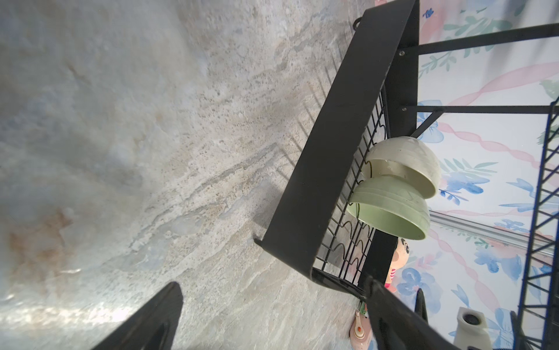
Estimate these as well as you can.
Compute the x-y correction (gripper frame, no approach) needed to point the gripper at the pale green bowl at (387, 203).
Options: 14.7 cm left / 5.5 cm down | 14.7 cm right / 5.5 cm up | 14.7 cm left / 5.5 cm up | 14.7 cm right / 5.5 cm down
14.7 cm right / 5.5 cm down
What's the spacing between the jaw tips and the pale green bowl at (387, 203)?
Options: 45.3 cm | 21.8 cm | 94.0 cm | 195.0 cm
21.8 cm
